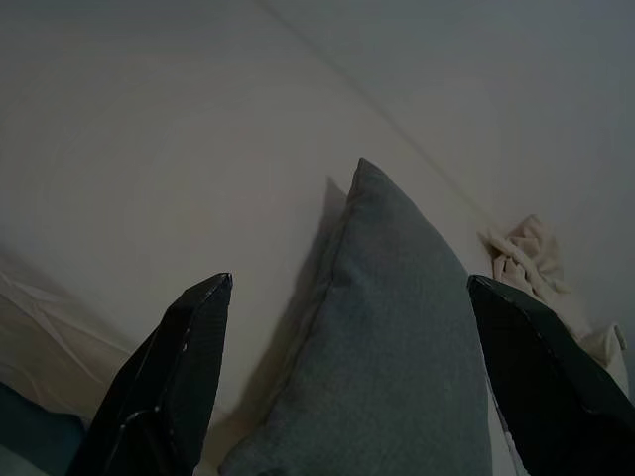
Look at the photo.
- pixel [73, 219] or pixel [564, 221] farther away: Pixel [564, 221].
- the pillow seen at [397, 337] camera depth: 34.2 cm.
- direct distance the pillow seen at [397, 337]–pixel [564, 221]: 79.7 cm.
- pixel [289, 304] depth estimate: 42.2 cm.
